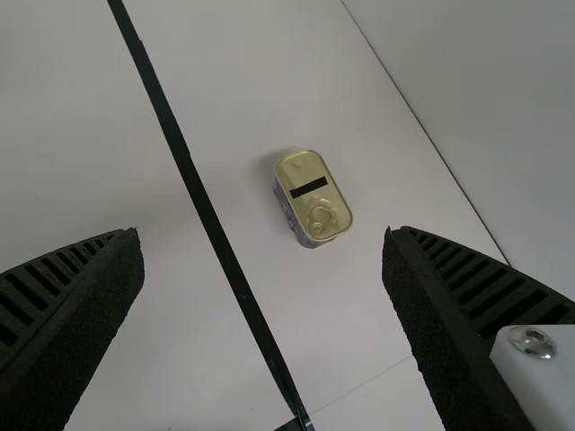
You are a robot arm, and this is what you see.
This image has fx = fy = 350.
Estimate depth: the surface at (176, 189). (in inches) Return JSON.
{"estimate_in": 15.8}
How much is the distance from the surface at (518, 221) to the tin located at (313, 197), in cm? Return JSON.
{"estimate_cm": 24.2}
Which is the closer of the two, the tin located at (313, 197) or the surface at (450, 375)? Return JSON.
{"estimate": "surface at (450, 375)"}
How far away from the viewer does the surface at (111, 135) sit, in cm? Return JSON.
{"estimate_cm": 40.9}
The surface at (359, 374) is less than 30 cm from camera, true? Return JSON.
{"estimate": false}
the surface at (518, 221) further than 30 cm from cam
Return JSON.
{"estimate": true}
